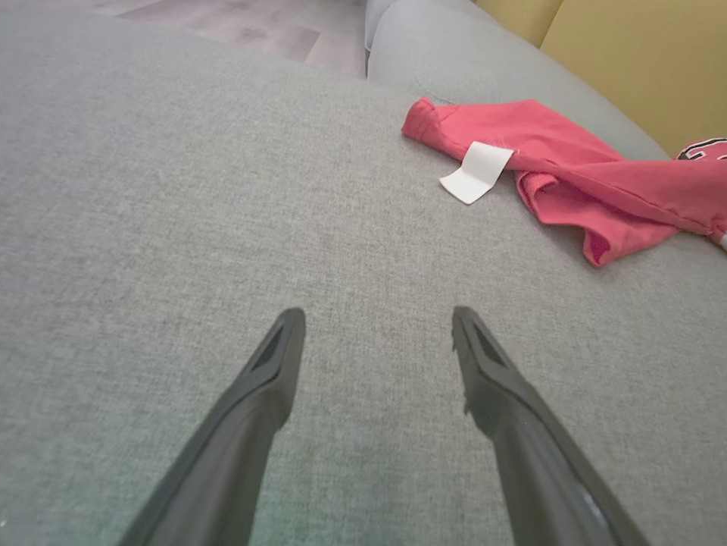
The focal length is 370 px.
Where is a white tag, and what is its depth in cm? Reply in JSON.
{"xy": [469, 183], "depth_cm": 23.2}
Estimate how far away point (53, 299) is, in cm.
12.0
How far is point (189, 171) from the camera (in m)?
0.174
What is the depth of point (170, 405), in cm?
11.1
